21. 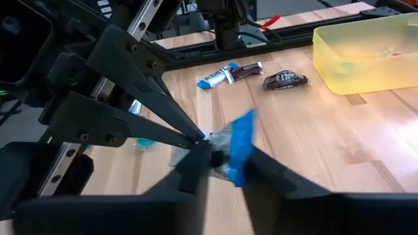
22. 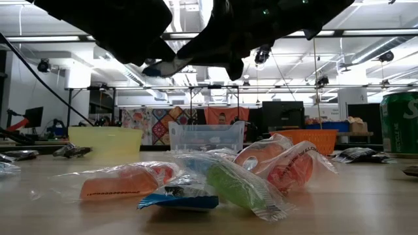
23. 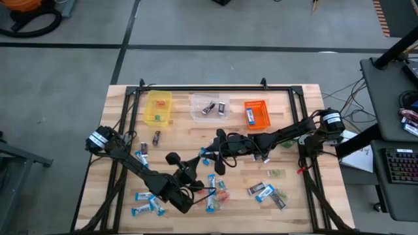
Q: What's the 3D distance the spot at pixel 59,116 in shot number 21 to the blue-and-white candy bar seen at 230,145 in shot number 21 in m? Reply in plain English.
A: About 0.095 m.
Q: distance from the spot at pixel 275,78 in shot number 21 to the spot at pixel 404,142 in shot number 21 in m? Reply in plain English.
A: About 0.196 m, straight-line.
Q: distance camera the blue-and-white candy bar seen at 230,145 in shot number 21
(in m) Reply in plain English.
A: The camera is 0.092 m from the blue-and-white candy bar seen at 230,145 in shot number 21.
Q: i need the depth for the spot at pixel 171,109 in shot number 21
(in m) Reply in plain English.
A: 0.118 m.
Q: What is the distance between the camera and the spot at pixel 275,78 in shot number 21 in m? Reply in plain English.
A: Roughly 0.374 m from the viewpoint.
